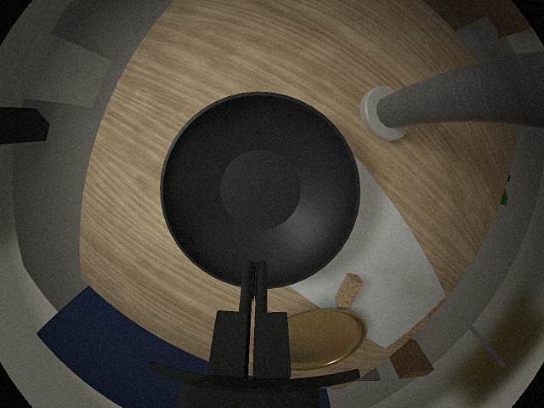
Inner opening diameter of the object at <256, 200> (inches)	9.8 inches
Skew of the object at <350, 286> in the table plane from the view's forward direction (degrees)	13 deg
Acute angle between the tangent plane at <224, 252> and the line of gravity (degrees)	46 deg
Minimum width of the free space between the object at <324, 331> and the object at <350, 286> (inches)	0.6 inches
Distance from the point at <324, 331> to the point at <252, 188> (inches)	13.7 inches
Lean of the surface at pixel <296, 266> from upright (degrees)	33 deg
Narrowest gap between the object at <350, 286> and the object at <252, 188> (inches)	3.8 inches
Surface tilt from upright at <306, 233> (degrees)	53 deg
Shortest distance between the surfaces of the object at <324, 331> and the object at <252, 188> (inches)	4.8 inches
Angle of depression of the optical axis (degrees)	76 deg
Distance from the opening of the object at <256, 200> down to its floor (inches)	2.6 inches
